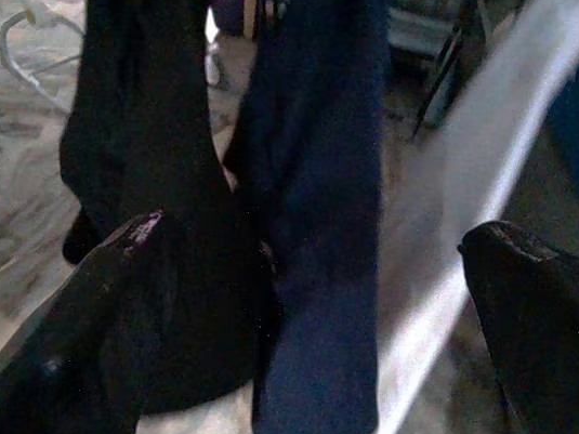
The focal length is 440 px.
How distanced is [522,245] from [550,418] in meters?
0.030

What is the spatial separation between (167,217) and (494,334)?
71mm

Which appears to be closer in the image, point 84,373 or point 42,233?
point 84,373

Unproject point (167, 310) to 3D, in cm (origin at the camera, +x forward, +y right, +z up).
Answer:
(9.4, -2.6, -2.0)

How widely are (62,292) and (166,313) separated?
28mm

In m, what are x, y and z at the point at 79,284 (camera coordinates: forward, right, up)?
(0.068, -0.033, -0.011)

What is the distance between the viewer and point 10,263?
889mm

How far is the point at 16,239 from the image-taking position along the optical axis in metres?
0.930

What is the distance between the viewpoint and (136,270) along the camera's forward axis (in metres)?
0.073

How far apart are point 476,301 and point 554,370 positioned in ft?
0.088

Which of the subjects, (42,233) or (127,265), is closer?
(127,265)

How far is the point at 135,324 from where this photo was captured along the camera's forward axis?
0.240 ft

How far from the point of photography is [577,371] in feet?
0.214

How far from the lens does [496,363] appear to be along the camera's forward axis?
0.088m

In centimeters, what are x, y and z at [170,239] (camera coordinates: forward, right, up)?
(9.3, -2.5, -0.5)

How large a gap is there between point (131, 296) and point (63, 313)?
0.035 ft

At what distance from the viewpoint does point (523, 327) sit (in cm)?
7.7

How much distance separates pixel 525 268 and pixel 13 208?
44.20 inches

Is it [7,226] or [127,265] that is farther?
[7,226]

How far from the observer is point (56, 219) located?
0.981 meters

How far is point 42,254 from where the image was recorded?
915 millimetres
